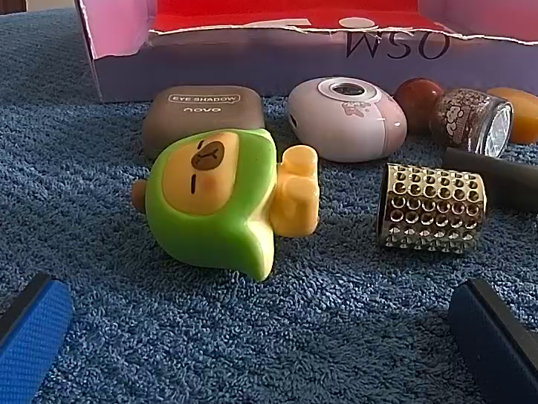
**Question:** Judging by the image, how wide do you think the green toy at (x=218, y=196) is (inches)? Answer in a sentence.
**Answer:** The green toy at (x=218, y=196) is approximately 1.8 inches in width.

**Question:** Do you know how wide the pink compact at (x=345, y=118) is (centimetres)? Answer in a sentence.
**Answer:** The real-world width of the pink compact at (x=345, y=118) is close to 4.7 centimetres.

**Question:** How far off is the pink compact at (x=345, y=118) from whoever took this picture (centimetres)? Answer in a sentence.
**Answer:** From where the picture was taken, the pink compact at (x=345, y=118) is about 17.0 centimetres away.

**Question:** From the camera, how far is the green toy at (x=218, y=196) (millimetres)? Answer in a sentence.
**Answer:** The camera is separated from the green toy at (x=218, y=196) by 113 millimetres.

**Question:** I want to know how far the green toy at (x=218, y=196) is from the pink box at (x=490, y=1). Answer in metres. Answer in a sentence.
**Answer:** Measured point to point, the green toy at (x=218, y=196) and the pink box at (x=490, y=1) are 0.358 metres apart.

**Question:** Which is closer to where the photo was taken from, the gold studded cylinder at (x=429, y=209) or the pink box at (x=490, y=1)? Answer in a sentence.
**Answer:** Of the gold studded cylinder at (x=429, y=209) and the pink box at (x=490, y=1), the one in front from the camera's view is the gold studded cylinder.

